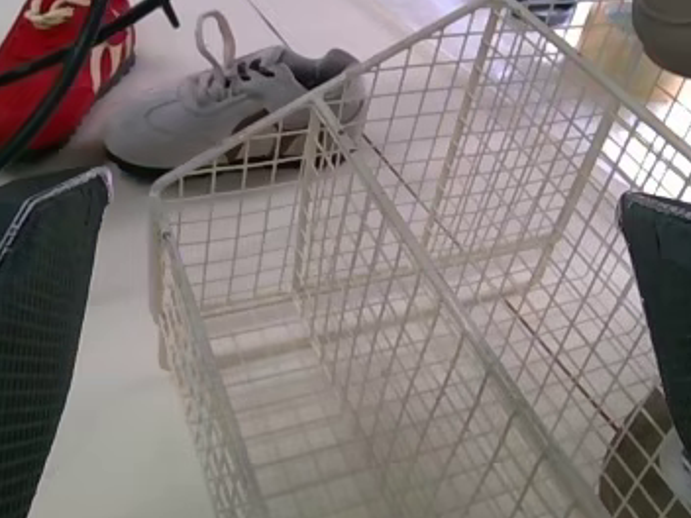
Point (262, 77) lies at roughly 42.2 cm from the camera.
The z-distance from the camera to point (273, 103) is 41.5 cm.
From the camera's viewpoint, the farther of point (177, 505) and point (89, 201) is point (177, 505).
Point (330, 420) is at a depth of 33.3 cm.
The range from the camera to point (305, 48) is 54.4 cm.
The z-distance from the camera to point (26, 336) is 7.3 cm.
Between point (305, 48) and point (262, 77), the distance is 13.3 cm.
